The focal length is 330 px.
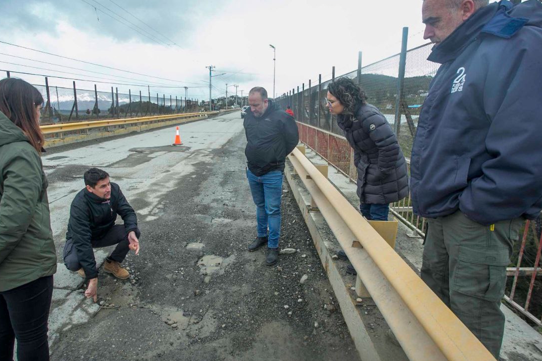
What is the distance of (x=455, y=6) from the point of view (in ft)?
5.23

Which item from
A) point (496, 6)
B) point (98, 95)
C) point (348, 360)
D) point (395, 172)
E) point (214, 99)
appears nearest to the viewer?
point (496, 6)

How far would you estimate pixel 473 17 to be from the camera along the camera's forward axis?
152 cm

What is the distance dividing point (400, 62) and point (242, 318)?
4079 millimetres

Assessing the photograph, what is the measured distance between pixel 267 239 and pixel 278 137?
1313 mm

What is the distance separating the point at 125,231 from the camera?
3303 millimetres

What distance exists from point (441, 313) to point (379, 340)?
820 mm

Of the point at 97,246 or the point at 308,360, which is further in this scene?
the point at 97,246

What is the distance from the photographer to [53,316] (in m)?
2.70

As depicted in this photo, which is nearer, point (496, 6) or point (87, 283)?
point (496, 6)

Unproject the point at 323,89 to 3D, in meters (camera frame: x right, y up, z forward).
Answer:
(1.49, 2.59, 9.36)

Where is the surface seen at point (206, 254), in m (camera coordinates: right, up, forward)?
(-0.77, -0.88, 3.89)

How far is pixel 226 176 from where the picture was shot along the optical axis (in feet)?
25.8

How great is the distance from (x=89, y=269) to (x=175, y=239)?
4.67 feet

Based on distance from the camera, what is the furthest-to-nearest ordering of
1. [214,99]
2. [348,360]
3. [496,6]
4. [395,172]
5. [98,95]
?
[214,99] > [98,95] > [395,172] > [348,360] > [496,6]

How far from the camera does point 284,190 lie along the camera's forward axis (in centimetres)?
678

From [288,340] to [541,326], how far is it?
1871 millimetres

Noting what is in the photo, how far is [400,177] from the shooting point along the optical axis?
309cm

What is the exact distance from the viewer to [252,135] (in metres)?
3.95

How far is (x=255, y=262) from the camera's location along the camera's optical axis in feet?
12.4

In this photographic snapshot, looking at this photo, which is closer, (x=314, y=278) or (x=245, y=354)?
(x=245, y=354)

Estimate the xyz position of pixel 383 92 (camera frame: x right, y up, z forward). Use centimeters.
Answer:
(187, 148, 554)

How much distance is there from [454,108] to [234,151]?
412 inches
